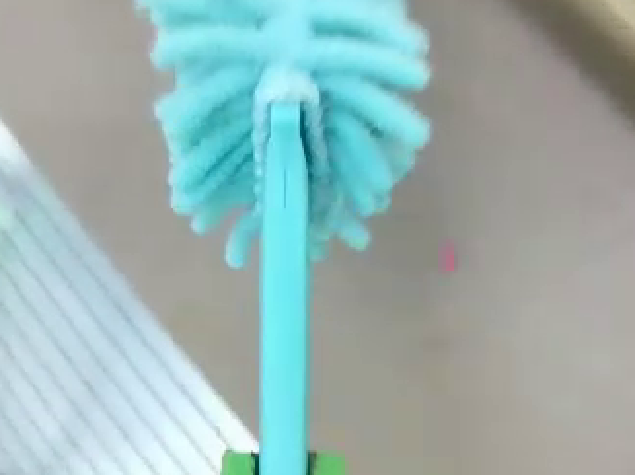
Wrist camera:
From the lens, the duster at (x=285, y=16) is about 0.146 meters away.
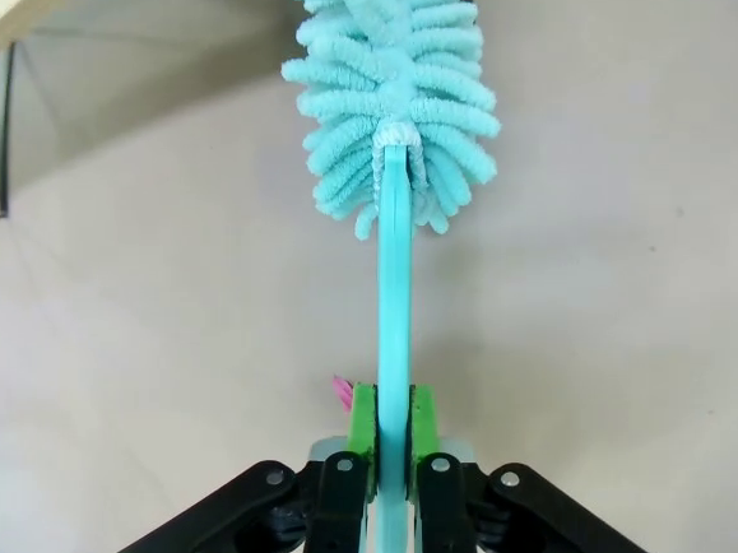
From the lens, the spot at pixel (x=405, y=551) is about 0.129 meters away.
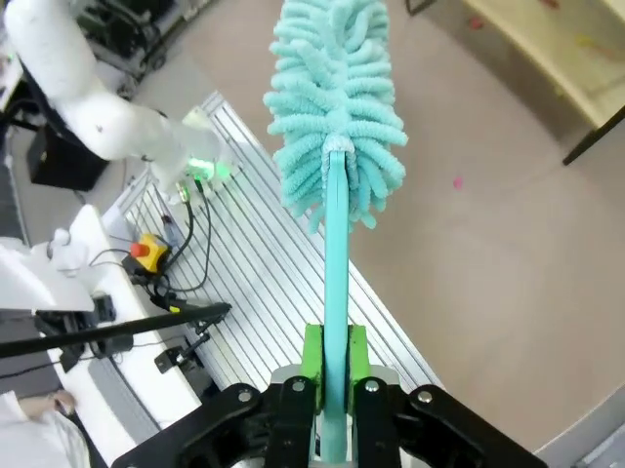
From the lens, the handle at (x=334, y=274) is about 0.137 meters away.
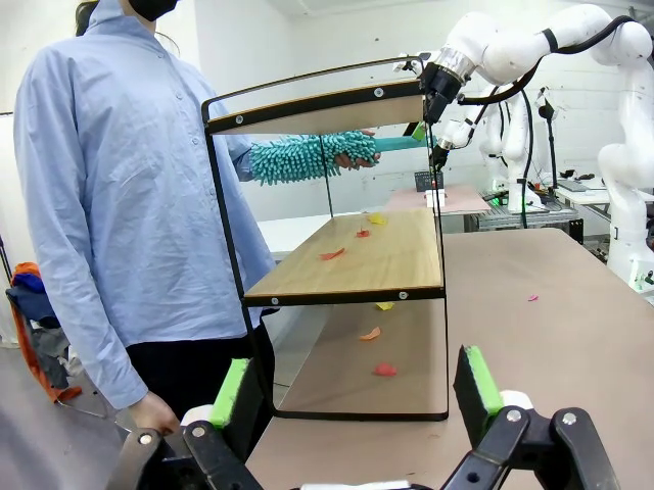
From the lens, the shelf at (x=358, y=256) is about 0.447 meters away.
